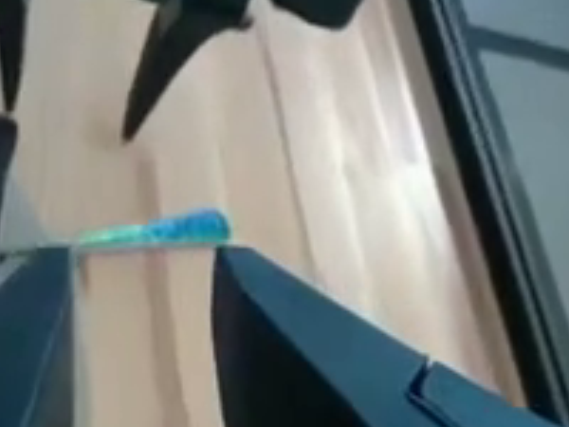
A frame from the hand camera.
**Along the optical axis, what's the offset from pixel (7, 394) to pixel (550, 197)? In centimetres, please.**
211.4 cm

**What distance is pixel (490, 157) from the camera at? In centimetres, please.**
64.2 cm

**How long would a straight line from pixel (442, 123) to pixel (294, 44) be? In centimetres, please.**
11.8 cm

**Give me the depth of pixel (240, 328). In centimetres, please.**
10.1 cm

